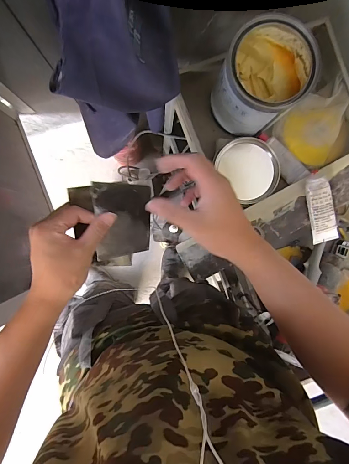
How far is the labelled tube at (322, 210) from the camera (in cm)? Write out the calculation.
Edges: (315, 176), (325, 242)
True span: about 13.6 cm
Span in pixels = sqrt((325 - 315)^2 + (242 - 176)^2) = 67 px
Focal length: about 310 px
Depth = focal length * true span / span in pixels = 310 * 13.6 / 67 = 62.9 cm
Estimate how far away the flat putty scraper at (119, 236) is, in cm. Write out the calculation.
Edges: (68, 194), (151, 194)
True span: about 10.8 cm
Span in pixels = 151 - 68 = 83 px
Depth = focal length * true span / span in pixels = 310 * 10.8 / 83 = 40.3 cm
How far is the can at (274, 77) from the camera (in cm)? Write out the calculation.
Edges: (212, 114), (312, 34)
True span: about 24.1 cm
Span in pixels = sqrt((312 - 212)^2 + (114 - 34)^2) = 128 px
Depth = focal length * true span / span in pixels = 310 * 24.1 / 128 = 58.4 cm
